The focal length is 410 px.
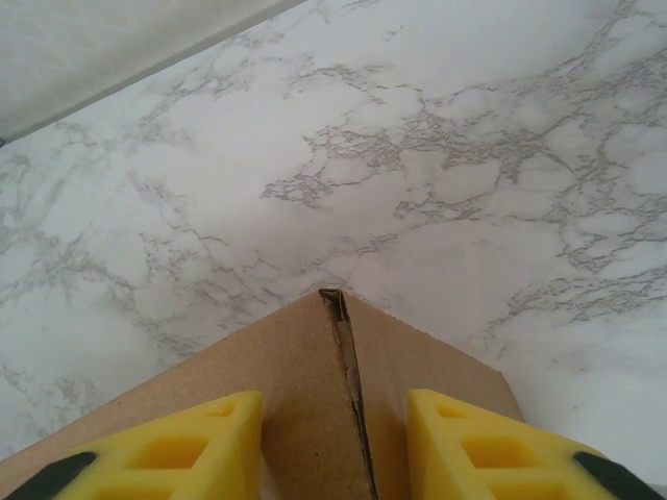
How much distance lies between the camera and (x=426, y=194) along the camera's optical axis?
0.26 metres

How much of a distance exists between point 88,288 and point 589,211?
450 mm

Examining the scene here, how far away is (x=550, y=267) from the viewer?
8.30 inches

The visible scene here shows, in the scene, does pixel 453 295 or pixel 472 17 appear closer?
pixel 453 295

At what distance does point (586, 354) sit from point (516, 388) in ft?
0.12

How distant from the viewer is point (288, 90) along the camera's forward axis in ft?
1.10

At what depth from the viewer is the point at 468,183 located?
9.54 inches

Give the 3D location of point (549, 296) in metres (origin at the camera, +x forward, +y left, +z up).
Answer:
(0.208, -0.111, -0.022)

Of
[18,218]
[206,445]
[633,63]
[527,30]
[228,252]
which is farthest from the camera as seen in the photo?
[18,218]

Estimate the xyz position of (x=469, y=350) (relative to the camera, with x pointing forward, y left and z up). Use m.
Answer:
(0.223, -0.074, -0.053)

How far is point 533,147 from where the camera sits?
0.23 metres

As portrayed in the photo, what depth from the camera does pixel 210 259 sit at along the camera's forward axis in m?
0.34

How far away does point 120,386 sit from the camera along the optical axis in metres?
0.37

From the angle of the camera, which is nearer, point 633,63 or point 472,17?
point 633,63

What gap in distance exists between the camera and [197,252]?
352 millimetres

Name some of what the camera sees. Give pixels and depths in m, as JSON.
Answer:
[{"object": "box", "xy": [313, 385], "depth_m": 0.086}]

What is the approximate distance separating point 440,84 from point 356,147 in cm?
6.8

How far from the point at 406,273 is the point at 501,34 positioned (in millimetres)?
158
